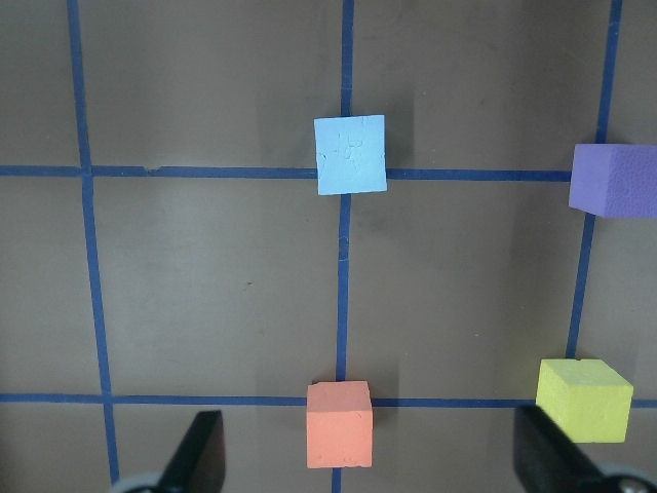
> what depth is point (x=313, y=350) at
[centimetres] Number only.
48.6
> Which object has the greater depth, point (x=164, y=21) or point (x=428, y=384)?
point (x=428, y=384)
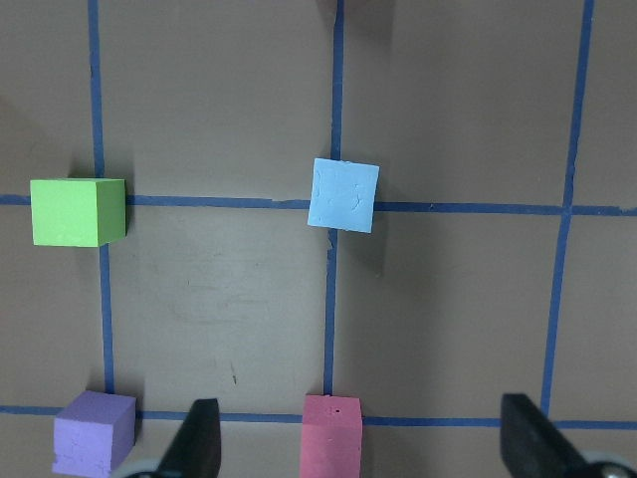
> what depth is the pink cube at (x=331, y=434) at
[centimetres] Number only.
44.8
